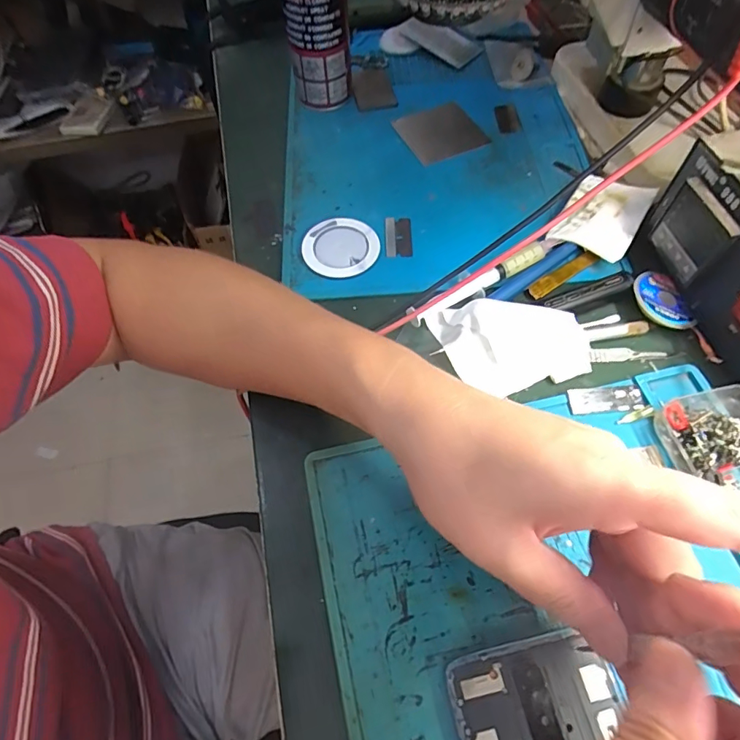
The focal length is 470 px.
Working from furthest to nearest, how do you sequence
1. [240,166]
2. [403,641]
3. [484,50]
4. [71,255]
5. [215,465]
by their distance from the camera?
1. [215,465]
2. [484,50]
3. [240,166]
4. [71,255]
5. [403,641]

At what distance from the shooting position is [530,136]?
1.327ft

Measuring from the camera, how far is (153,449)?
106.0 cm

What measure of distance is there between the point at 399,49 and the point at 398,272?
0.919 ft

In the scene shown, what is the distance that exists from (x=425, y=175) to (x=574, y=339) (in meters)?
0.184

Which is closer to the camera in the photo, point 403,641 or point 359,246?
point 403,641

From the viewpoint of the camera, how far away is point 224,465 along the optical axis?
3.502ft

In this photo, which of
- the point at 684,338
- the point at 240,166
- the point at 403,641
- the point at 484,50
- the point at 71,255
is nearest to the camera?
the point at 403,641

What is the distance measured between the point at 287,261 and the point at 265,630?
0.315 meters

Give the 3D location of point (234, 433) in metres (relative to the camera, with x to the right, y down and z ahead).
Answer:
(-0.314, 0.148, 1.095)

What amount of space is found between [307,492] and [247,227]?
0.714 feet

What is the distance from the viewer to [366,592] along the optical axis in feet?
0.783

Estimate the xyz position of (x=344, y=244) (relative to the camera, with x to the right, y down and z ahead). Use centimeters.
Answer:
(-1.9, -9.3, 34.9)

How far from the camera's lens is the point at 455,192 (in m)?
0.382

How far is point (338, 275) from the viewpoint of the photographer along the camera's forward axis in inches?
13.39

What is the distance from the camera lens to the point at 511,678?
8.37 inches

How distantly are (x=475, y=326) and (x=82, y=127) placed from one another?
841 mm

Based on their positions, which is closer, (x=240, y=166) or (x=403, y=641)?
(x=403, y=641)

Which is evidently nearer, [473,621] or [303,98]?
[473,621]

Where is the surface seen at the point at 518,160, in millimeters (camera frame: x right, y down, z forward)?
(123, -174, 390)

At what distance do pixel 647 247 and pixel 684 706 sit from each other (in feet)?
0.924

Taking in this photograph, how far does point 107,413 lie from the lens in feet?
3.737

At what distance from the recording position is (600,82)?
0.397 metres
